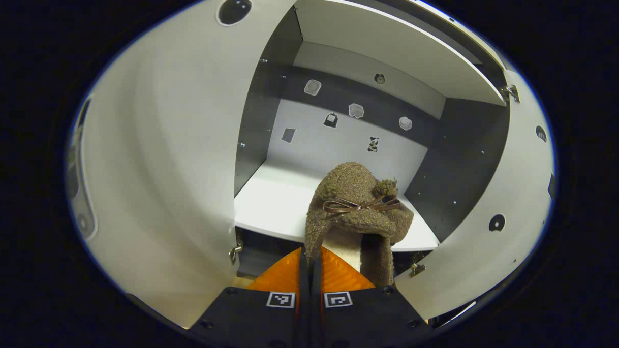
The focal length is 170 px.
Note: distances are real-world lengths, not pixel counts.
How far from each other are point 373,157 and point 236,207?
428mm

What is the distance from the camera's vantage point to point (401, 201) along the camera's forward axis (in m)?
0.486

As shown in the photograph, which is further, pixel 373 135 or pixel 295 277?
pixel 373 135

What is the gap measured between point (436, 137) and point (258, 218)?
1.921 ft

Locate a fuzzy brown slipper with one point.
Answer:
(353, 213)

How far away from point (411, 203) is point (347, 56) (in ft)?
1.892

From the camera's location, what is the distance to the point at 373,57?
341 millimetres

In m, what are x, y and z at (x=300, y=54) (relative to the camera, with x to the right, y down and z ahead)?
(-0.027, -0.393, 0.350)

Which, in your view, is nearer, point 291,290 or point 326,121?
point 291,290

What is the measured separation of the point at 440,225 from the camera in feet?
1.015

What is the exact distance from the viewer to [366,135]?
46.4 cm

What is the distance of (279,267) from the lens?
0.094 m

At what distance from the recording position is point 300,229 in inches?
10.44

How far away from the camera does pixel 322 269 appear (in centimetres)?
9.5

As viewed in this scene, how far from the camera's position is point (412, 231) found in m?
0.329

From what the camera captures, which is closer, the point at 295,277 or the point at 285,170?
the point at 295,277

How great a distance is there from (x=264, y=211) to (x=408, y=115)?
51.5 cm

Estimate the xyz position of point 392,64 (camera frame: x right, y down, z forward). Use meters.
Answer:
(0.252, -0.380, 0.338)
